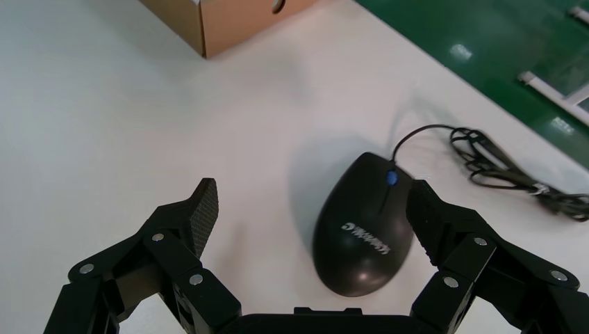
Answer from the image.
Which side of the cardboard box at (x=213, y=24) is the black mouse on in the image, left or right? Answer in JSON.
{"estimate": "right"}

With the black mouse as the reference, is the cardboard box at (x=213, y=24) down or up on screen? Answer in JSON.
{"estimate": "up"}

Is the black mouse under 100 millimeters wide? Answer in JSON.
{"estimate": true}

